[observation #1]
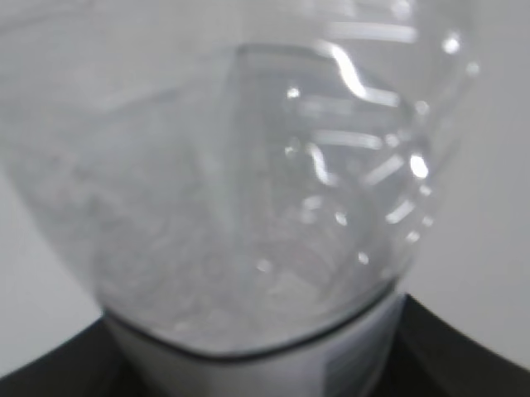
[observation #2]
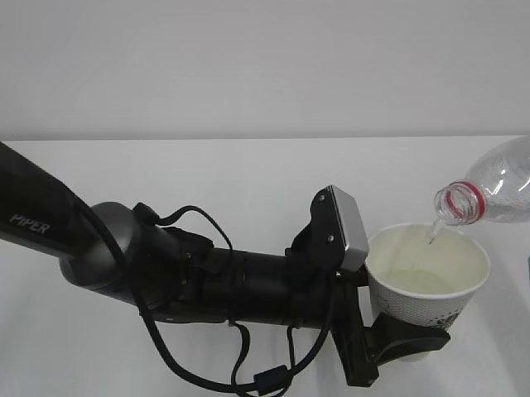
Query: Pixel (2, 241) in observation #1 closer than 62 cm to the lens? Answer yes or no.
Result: Yes.
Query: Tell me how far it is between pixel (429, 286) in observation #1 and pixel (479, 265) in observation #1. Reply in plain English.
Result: I'd say 3.7 cm.
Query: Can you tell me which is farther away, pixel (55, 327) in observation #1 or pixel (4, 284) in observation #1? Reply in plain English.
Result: My answer is pixel (55, 327) in observation #1.
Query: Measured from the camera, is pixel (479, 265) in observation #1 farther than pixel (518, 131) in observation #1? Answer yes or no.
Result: No.
